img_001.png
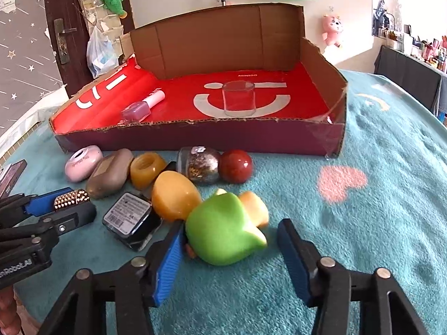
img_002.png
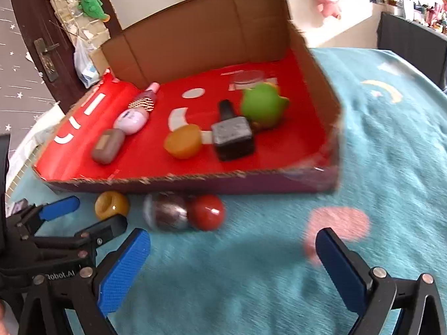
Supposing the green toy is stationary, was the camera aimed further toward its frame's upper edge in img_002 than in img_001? No
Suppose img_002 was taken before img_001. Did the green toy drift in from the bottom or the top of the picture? The top
